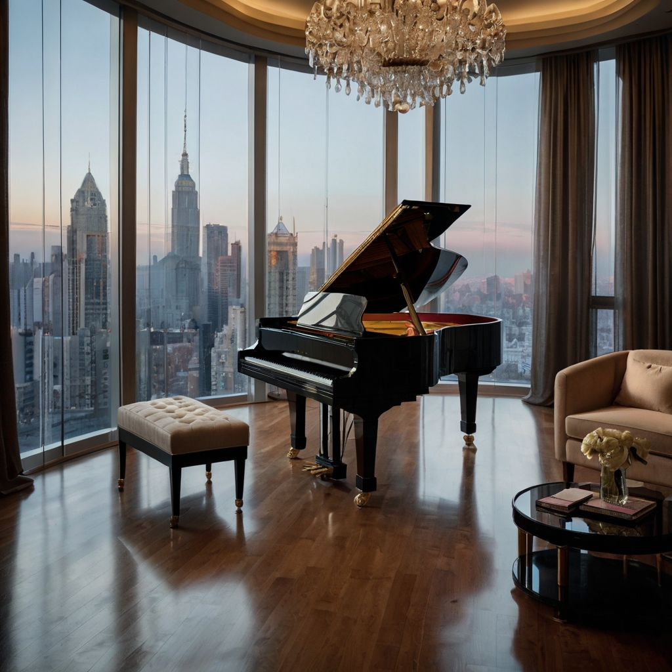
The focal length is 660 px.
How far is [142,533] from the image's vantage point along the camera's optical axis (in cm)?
334

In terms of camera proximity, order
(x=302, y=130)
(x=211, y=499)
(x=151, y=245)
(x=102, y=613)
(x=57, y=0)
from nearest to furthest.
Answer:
(x=102, y=613)
(x=211, y=499)
(x=57, y=0)
(x=151, y=245)
(x=302, y=130)

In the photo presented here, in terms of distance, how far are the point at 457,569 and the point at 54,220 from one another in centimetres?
355

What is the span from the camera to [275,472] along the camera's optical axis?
4.39 metres

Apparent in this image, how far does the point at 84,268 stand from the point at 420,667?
3.86 meters

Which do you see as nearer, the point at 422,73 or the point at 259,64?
the point at 422,73

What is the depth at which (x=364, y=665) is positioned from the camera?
7.23 ft

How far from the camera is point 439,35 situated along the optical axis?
4125 mm

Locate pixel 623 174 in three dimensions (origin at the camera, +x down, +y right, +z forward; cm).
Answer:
(-157, 280, 638)

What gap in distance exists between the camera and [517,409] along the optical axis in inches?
258

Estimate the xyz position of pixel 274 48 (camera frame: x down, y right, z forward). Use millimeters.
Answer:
(-2824, -604, 6461)

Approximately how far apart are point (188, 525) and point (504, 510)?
1737 millimetres

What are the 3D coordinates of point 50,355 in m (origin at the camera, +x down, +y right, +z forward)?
(0.14, -2.01, 4.64)

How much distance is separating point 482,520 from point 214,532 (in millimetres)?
1417

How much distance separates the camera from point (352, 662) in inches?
87.3

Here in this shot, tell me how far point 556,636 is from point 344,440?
7.07 ft

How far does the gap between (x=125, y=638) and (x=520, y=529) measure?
5.23ft

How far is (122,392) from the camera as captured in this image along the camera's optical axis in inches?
212

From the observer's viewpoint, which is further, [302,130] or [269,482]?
[302,130]

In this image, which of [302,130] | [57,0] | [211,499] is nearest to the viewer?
[211,499]

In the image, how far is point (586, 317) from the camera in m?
6.67

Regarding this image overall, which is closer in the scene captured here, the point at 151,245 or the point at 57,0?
the point at 57,0

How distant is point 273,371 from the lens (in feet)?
13.9
